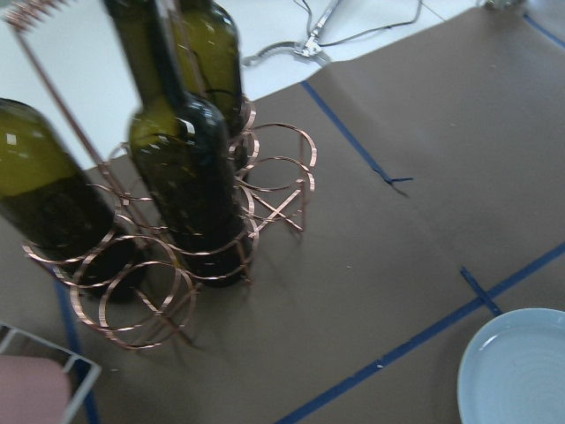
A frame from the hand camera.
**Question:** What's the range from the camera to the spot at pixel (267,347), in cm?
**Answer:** Roughly 43.7 cm

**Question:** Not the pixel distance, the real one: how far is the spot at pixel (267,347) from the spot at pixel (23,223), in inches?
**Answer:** Roughly 10.2 in

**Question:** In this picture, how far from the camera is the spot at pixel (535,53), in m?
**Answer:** Roughly 0.639 m

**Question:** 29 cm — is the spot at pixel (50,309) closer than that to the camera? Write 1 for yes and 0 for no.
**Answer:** 0

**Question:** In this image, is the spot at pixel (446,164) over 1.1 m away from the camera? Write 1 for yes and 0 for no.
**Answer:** 0

